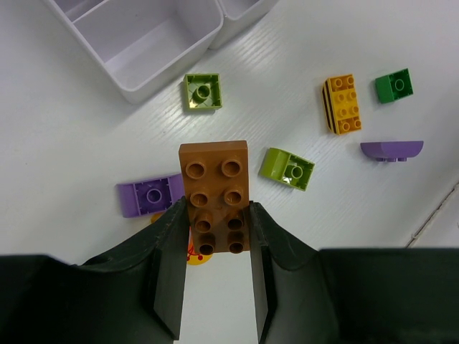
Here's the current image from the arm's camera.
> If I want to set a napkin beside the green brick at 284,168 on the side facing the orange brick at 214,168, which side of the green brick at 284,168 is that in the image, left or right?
left
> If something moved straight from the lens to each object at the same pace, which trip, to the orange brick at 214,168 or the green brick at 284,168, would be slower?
the green brick
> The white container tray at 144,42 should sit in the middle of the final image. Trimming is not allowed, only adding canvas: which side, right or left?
left
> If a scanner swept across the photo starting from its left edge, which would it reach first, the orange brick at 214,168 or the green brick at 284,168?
the orange brick
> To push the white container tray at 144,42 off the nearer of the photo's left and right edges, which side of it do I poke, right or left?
right
